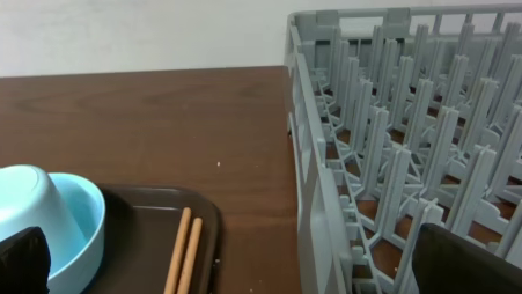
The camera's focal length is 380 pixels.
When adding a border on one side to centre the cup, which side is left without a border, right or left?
right

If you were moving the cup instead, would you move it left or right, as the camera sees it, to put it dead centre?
right

